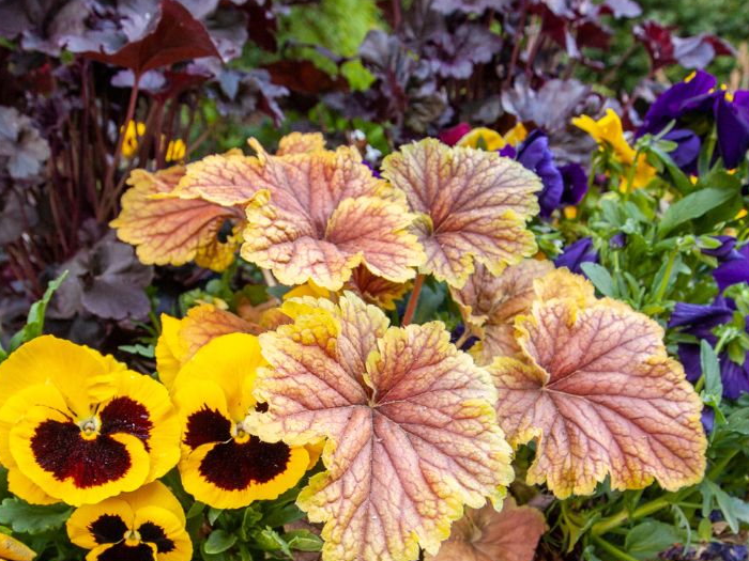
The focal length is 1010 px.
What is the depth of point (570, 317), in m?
0.39
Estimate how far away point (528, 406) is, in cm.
38.3
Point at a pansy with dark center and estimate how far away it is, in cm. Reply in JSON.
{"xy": [78, 424], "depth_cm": 37.3}
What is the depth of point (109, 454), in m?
0.36
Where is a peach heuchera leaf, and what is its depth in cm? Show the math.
Position in the image: (379, 434)
Edges: (324, 300), (427, 550)
Apparent span = sqrt((427 - 324)^2 + (550 - 300)^2) = 270 px
Real span ≈ 9.5 cm
Distance from the camera = focal length * real span / apparent span = 1010 * 9.5 / 270 = 35.5 cm
